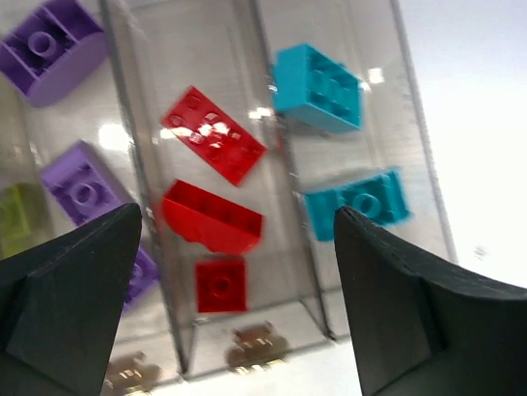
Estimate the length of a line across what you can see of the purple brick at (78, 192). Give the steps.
True size ≈ 3.5 cm
Opposite edges: (61, 206), (108, 169)
Apparent size = √((108 - 61)² + (206 - 169)²) = 60 px
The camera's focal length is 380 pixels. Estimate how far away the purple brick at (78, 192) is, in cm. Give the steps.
Depth = focal length × true size / apparent size = 380 × 3.5 / 60 = 22.2 cm
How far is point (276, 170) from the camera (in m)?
0.257
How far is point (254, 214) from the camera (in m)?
0.226
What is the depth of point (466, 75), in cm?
26.7
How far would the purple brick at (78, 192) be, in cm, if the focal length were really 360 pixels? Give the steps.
Depth = focal length × true size / apparent size = 360 × 3.5 / 60 = 21.0 cm
